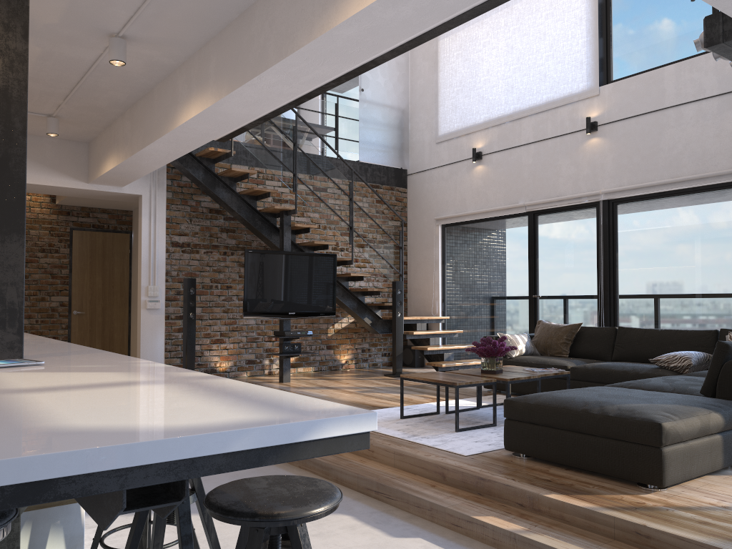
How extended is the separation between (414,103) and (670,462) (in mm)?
7397

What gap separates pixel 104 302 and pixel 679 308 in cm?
706

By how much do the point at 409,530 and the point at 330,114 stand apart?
6.83 m

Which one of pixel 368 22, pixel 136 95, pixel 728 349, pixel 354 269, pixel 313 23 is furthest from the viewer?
pixel 354 269

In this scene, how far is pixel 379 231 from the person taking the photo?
8.03 metres

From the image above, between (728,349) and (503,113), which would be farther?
(503,113)

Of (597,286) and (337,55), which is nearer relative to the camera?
(337,55)

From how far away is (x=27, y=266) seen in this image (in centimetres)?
809

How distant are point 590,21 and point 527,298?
324cm

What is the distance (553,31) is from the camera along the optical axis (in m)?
7.46

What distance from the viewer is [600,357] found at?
6.29 metres

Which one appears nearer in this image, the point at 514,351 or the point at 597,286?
the point at 514,351

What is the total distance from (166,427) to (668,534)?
7.42 feet

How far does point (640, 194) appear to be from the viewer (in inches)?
260

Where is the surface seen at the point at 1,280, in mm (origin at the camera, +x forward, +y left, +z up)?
(2316, 1333, 13)

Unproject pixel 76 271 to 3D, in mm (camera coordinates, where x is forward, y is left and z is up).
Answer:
(8418, 3850, 163)

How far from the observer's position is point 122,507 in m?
0.95

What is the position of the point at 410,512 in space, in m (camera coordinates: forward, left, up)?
(3.37, -0.24, -1.21)

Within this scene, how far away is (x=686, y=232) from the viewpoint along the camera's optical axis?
625 centimetres

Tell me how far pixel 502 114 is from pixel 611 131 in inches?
63.6

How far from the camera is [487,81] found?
8.30m

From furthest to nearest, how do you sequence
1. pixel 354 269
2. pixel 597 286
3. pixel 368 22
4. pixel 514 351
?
pixel 354 269 > pixel 597 286 > pixel 514 351 > pixel 368 22

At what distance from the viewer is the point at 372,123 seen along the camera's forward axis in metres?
9.15
